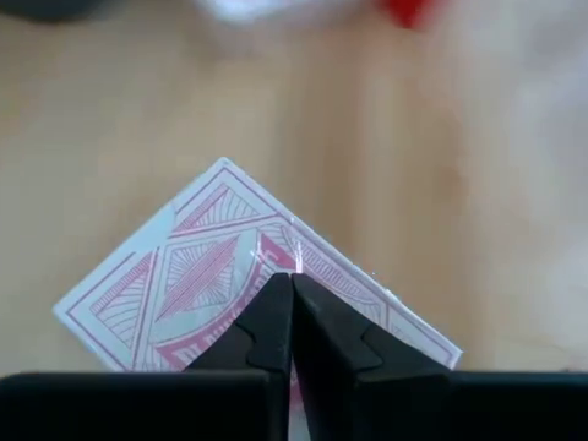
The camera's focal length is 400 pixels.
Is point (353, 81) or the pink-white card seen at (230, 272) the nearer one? Closer: the pink-white card seen at (230, 272)
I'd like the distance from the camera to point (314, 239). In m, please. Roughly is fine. Maybe 0.12 meters.
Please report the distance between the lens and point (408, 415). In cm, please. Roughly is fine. 4 centimeters, roughly.
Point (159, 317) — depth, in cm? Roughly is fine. Estimated at 10 centimeters.
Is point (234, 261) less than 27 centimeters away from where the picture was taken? Yes
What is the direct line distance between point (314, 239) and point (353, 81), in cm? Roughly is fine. ~7 centimeters
